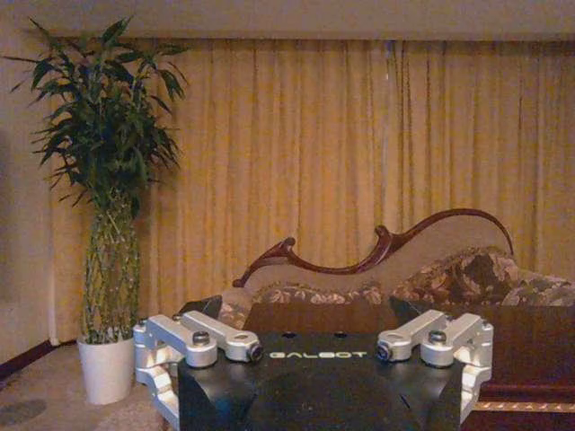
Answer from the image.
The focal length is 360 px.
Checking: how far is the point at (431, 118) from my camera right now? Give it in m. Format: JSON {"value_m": 2.68}
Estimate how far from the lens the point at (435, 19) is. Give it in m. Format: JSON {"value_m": 2.25}
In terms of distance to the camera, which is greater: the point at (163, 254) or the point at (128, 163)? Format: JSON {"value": "point at (163, 254)"}
